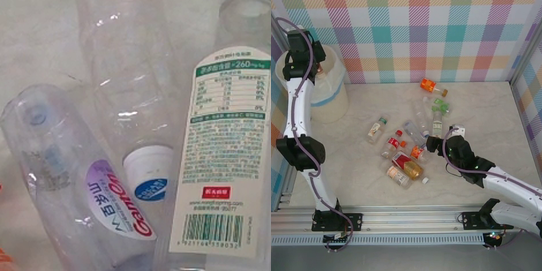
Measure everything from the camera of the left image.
Of the white-labelled bottle seen at (233, 167) and the spot at (151, 21), the more distant from the viewpoint is the spot at (151, 21).
Seen from the camera, the spot at (130, 233) lies at a depth of 0.23 m.
From the viewpoint of this photo, the spot at (65, 64) is 0.39 m away.
The purple-labelled bottle seen at (89, 213) sits 0.24 m from the camera.
The range from the camera to the spot at (100, 263) is 0.23 m.
